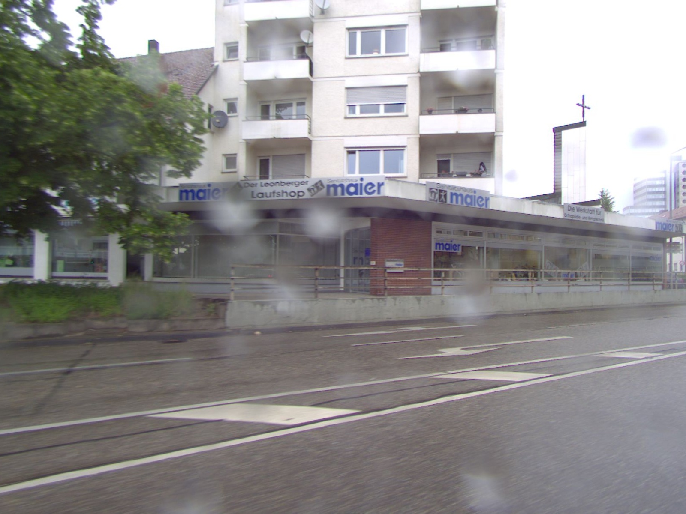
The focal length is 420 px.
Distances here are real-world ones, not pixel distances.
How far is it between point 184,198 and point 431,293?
9.11 m

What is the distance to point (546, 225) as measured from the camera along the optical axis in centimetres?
1944

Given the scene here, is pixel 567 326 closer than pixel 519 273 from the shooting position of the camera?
Yes

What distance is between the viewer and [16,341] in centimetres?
871

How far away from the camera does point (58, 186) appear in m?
11.1

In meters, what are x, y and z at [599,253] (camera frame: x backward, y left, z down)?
(-23.86, -14.71, -0.22)

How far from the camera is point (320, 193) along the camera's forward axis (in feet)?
45.1

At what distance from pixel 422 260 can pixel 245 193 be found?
22.4ft

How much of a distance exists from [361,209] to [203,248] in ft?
21.8

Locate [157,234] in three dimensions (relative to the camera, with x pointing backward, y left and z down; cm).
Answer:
(-1066, 462, -54)

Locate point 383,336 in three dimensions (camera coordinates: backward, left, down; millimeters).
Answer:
(-12750, -1218, 2306)

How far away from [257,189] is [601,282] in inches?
730

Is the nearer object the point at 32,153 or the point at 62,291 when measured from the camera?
the point at 32,153

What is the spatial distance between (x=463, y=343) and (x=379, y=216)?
7426 millimetres

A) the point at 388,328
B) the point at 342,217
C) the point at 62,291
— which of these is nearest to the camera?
the point at 62,291

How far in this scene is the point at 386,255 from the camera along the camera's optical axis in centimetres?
1511

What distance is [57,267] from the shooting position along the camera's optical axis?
1986cm

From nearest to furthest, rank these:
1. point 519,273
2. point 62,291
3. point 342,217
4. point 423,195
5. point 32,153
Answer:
point 32,153
point 62,291
point 423,195
point 342,217
point 519,273

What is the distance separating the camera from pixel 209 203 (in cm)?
1566

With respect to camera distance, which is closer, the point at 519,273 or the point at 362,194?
the point at 362,194

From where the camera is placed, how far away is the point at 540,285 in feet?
63.8

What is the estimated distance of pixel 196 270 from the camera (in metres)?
16.9

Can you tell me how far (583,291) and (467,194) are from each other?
7732mm
